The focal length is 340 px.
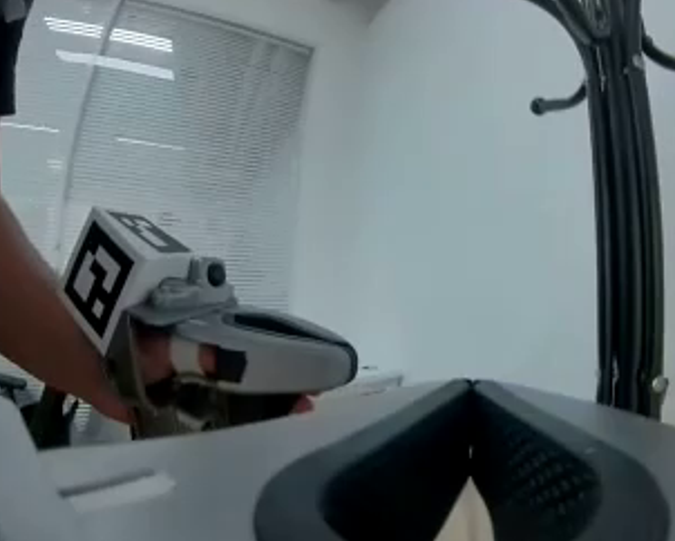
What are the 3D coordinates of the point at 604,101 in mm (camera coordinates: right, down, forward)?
(187, -123, 172)

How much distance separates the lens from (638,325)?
16.6 centimetres

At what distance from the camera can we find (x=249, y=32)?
166.9 centimetres

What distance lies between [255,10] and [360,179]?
1.154 m

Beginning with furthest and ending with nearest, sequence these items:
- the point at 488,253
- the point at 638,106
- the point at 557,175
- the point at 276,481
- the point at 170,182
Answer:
the point at 170,182 → the point at 488,253 → the point at 557,175 → the point at 638,106 → the point at 276,481

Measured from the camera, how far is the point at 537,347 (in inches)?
27.46

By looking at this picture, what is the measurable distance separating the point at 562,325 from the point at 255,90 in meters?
1.783

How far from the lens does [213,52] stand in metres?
1.635

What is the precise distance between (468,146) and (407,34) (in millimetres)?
846

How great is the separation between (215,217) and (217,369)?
5.211 ft

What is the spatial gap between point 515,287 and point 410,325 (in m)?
0.545

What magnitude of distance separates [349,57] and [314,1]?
423 mm

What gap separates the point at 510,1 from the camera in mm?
735

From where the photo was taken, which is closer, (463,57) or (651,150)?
(651,150)

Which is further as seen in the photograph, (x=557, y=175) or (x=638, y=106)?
(x=557, y=175)

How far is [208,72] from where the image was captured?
1.642 meters

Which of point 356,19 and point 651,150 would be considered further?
point 356,19

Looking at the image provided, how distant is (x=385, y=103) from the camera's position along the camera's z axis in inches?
59.47

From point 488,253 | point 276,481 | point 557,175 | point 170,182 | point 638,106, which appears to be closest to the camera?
point 276,481

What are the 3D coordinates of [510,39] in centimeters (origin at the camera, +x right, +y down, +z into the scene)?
(45.1, -67.3, 74.2)

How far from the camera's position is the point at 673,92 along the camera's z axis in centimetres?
34.5

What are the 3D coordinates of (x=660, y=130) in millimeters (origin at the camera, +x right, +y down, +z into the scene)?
(566, -247, 384)

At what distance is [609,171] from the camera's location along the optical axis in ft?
0.579
